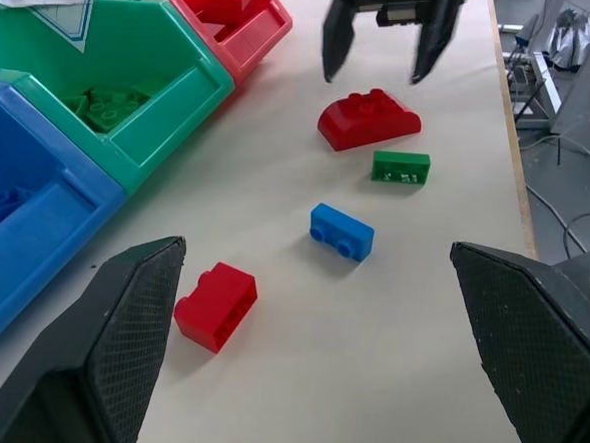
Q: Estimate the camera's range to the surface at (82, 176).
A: 182 millimeters, roughly.
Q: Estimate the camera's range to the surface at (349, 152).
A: 261 millimeters, roughly.
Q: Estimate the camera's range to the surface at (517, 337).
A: 74 millimeters, roughly.
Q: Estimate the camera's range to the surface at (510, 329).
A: 76 millimeters, roughly.
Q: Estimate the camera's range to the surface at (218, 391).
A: 152 millimeters, roughly.
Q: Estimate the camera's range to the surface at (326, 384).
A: 150 millimeters, roughly.
